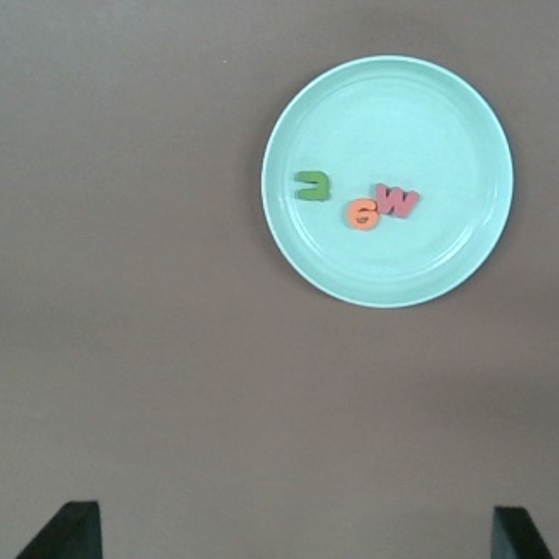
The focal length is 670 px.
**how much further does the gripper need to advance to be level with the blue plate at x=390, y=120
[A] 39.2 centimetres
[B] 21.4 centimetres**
A

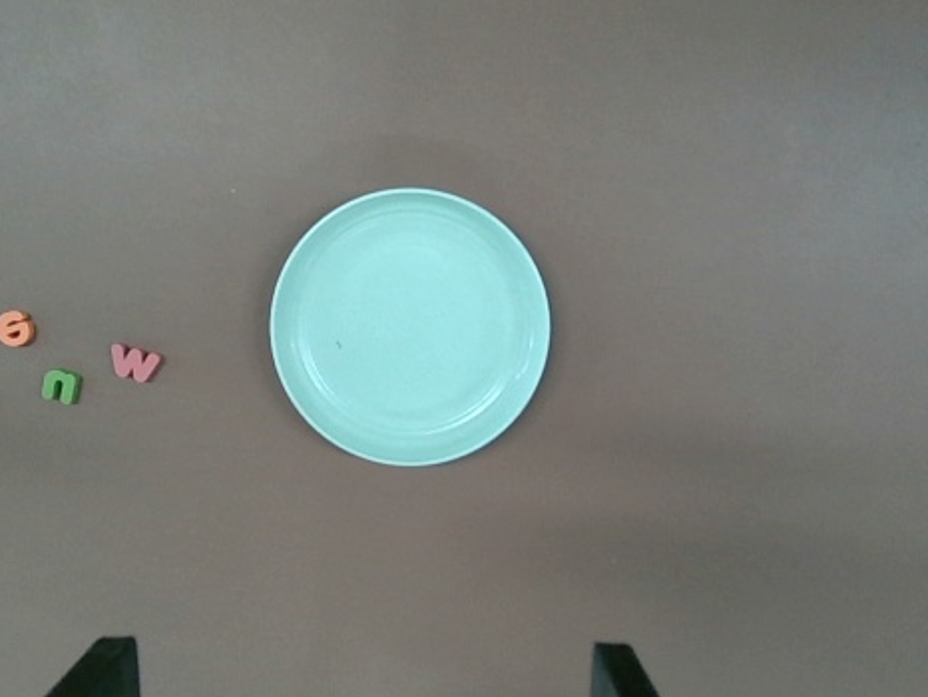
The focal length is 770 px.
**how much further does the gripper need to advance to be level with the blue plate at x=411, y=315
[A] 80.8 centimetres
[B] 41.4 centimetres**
B

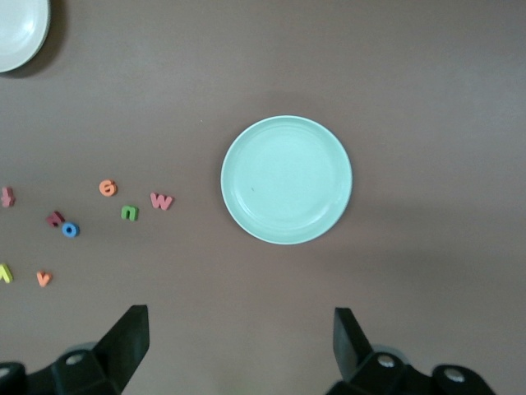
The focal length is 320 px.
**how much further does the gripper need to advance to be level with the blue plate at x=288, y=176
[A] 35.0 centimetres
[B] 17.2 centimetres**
A

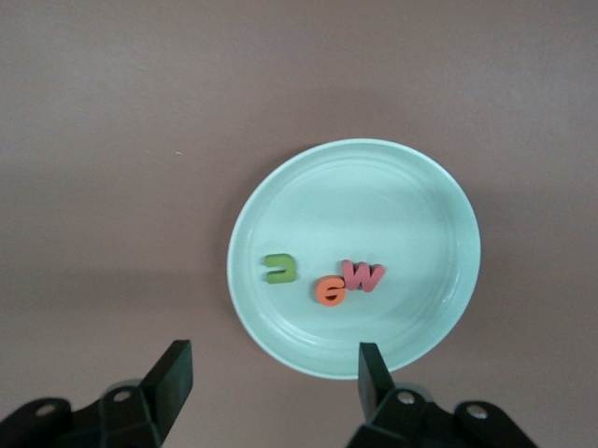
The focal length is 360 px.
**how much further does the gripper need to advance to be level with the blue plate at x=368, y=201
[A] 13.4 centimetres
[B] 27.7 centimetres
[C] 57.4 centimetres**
A

